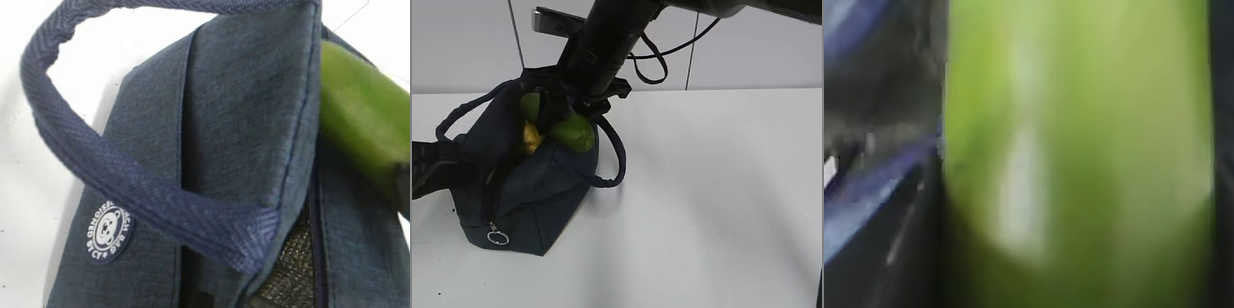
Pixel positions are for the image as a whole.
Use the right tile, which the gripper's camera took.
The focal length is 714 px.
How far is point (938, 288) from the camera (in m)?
0.100
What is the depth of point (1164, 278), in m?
0.091
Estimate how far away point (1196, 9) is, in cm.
10.0
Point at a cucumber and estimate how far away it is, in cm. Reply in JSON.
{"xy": [1077, 102], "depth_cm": 9.0}
